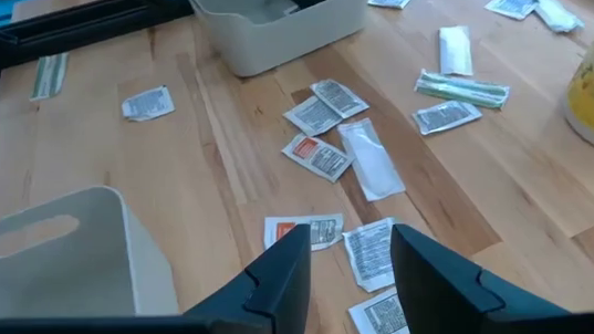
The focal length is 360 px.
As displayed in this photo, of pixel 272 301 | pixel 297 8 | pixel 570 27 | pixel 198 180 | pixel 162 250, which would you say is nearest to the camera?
pixel 272 301

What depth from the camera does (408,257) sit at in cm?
8.6

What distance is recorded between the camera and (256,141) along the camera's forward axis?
0.35 m

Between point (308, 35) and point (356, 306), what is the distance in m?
0.29

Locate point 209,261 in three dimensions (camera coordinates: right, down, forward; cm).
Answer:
(-6.7, 7.4, 28.2)

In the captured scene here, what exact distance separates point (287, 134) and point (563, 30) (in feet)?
1.11

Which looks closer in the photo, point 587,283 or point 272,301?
point 272,301

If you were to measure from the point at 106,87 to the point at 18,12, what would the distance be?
10.51 inches

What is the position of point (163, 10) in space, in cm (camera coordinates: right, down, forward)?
(-18.0, -21.1, 49.9)

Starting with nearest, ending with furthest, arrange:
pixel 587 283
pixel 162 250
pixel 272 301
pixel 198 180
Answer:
pixel 272 301 → pixel 587 283 → pixel 162 250 → pixel 198 180

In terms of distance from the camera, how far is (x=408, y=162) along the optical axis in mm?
312

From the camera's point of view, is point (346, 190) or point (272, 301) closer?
point (272, 301)

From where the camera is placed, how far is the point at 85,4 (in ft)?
1.69

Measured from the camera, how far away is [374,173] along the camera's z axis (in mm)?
309

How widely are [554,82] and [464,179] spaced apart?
0.538ft

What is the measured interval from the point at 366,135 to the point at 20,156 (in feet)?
1.15

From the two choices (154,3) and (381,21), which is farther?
(154,3)

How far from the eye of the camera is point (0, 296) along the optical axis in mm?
266

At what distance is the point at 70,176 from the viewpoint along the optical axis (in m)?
0.36

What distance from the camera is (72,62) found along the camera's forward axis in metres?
0.48

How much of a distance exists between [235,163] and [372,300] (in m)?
0.17

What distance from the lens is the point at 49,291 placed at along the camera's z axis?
0.28 meters

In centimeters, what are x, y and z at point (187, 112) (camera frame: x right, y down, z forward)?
(-11.6, -5.8, 39.1)
